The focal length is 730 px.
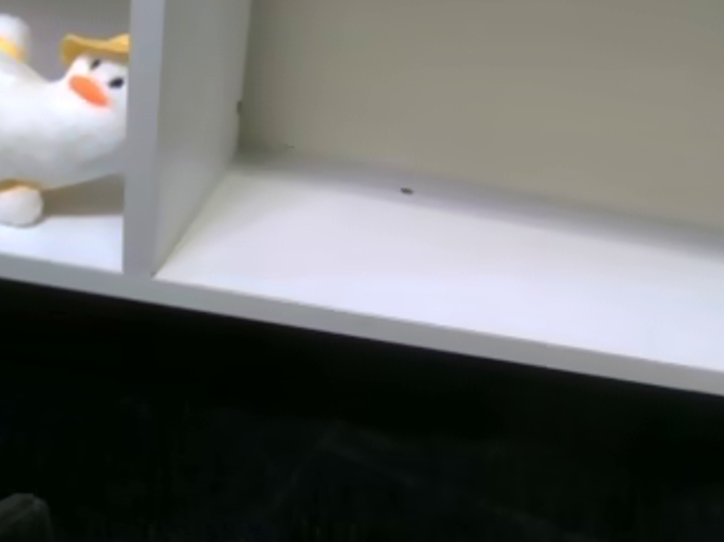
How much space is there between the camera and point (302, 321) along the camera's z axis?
0.317 metres

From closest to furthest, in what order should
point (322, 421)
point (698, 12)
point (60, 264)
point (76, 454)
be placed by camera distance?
point (60, 264) → point (76, 454) → point (322, 421) → point (698, 12)

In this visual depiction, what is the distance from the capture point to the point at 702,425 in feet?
1.426

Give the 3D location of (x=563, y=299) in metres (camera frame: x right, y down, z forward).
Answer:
(0.101, 0.014, 0.358)

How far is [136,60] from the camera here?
0.898 ft

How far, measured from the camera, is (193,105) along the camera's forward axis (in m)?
0.333

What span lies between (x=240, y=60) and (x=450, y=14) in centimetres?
12.9

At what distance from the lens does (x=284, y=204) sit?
406 mm

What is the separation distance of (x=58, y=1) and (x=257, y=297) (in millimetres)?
244

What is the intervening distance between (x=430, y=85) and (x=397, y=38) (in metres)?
0.035

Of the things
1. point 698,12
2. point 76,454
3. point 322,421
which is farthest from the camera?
point 698,12

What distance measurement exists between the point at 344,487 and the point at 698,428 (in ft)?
0.759

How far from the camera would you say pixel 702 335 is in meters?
0.349

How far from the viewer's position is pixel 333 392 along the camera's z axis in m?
0.413

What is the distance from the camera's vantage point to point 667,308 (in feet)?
1.206

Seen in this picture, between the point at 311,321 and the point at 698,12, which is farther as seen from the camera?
the point at 698,12

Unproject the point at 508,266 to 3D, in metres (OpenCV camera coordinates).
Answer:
(0.078, -0.002, 0.383)

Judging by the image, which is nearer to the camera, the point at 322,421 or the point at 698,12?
the point at 322,421

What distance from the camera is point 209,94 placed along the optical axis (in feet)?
1.182

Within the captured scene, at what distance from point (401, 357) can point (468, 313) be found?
0.136m

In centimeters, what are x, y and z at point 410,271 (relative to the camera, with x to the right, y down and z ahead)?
(2.5, 0.0, 35.8)

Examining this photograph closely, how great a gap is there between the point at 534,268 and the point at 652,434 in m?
0.132
